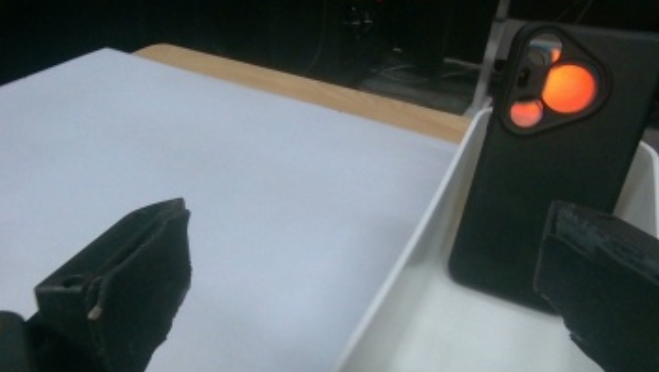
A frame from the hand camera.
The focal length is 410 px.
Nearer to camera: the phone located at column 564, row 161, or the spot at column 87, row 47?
The closer one is the phone located at column 564, row 161.
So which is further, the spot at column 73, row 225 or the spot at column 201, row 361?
I'd go with the spot at column 73, row 225.
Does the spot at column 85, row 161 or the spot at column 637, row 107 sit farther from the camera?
The spot at column 85, row 161 is farther.
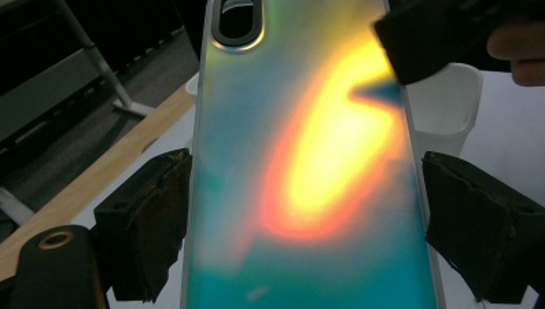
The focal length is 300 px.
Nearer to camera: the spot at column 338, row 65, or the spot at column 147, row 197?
The closer one is the spot at column 147, row 197.
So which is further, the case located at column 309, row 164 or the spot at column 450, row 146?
I'd go with the spot at column 450, row 146.
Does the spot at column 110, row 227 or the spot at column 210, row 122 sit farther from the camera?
The spot at column 210, row 122 is farther.
